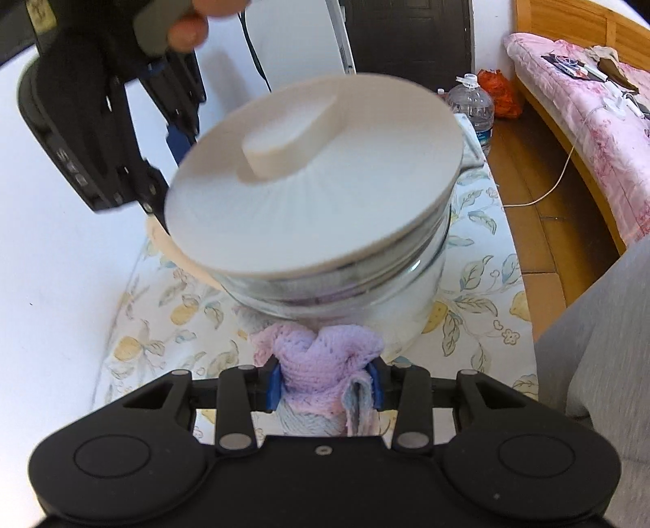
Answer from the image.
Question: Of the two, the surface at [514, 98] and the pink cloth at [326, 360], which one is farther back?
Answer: The surface at [514, 98]

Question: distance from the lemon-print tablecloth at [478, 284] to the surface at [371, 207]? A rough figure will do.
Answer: 8 in

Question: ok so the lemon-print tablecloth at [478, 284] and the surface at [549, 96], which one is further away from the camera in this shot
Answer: The surface at [549, 96]

